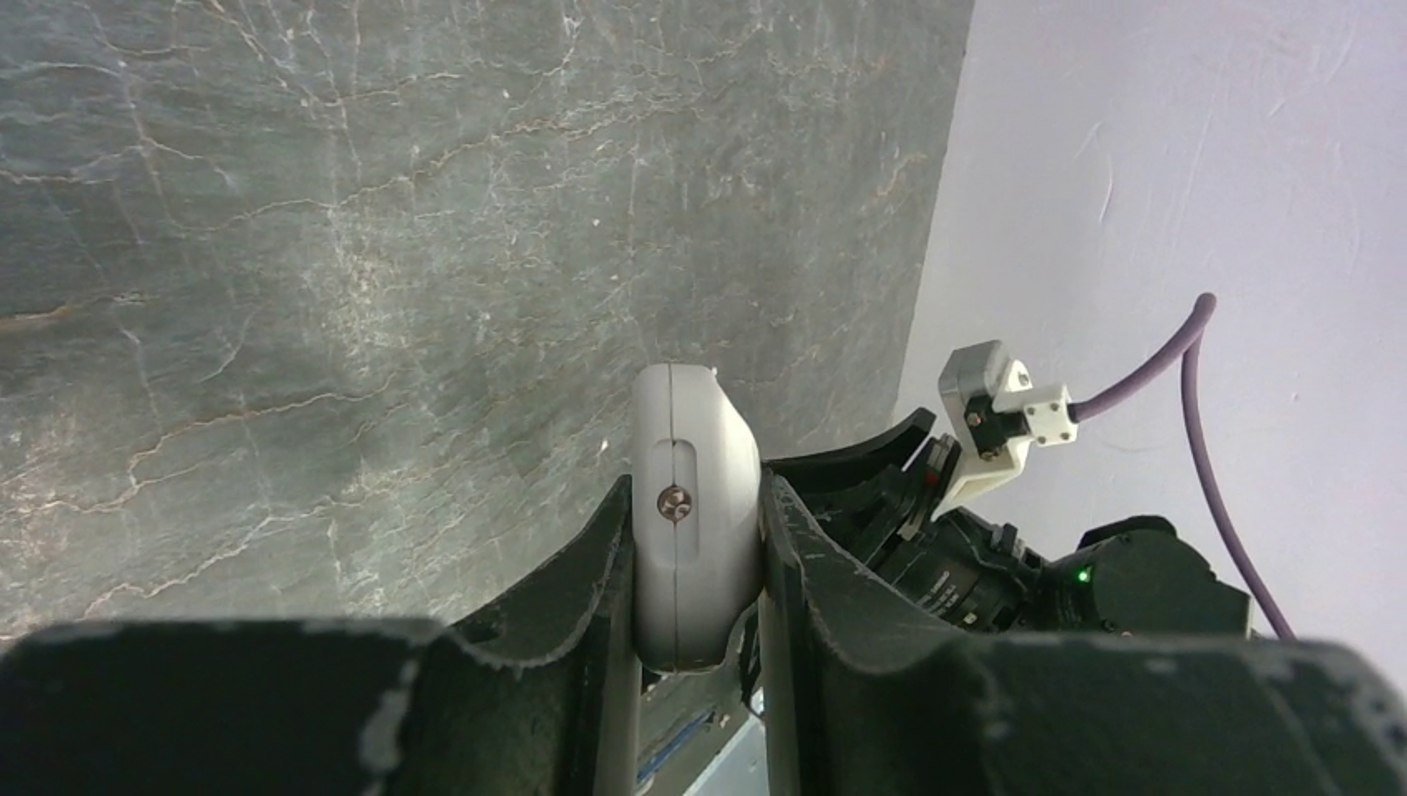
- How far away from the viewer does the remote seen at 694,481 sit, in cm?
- 11.4 cm.
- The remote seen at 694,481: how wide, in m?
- 0.021 m.
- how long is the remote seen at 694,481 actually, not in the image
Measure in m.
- 0.049 m.
